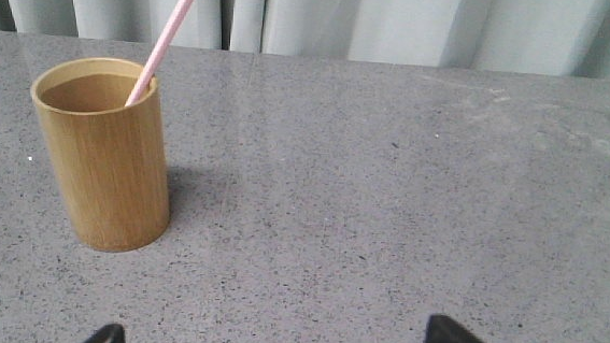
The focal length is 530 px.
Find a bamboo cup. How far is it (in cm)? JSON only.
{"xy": [103, 143], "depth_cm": 34.8}
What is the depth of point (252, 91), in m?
0.622
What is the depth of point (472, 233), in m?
0.461
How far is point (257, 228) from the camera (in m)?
0.452
